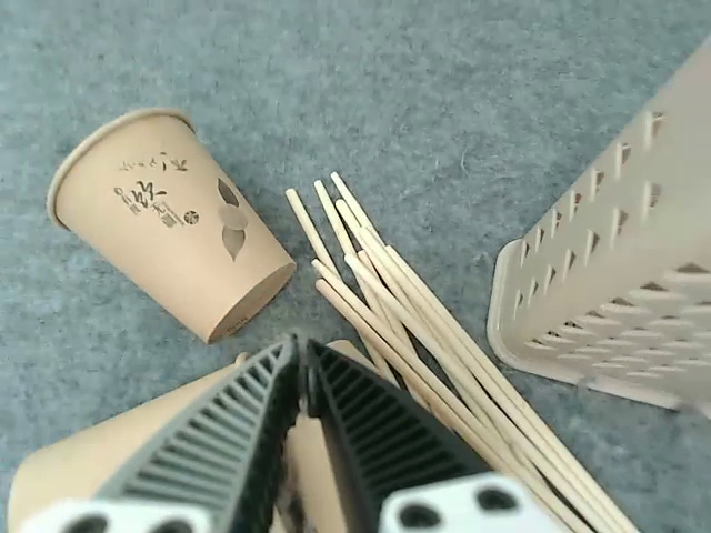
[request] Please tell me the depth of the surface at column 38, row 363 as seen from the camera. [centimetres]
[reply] About 23.5 centimetres
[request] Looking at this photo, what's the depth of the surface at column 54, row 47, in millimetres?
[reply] About 287 millimetres
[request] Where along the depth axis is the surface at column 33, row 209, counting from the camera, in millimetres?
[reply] About 257 millimetres
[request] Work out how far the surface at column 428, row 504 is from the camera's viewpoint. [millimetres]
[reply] About 73 millimetres
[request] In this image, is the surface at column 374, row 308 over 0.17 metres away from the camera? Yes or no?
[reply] Yes
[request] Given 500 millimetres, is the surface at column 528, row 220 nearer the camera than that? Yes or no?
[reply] Yes
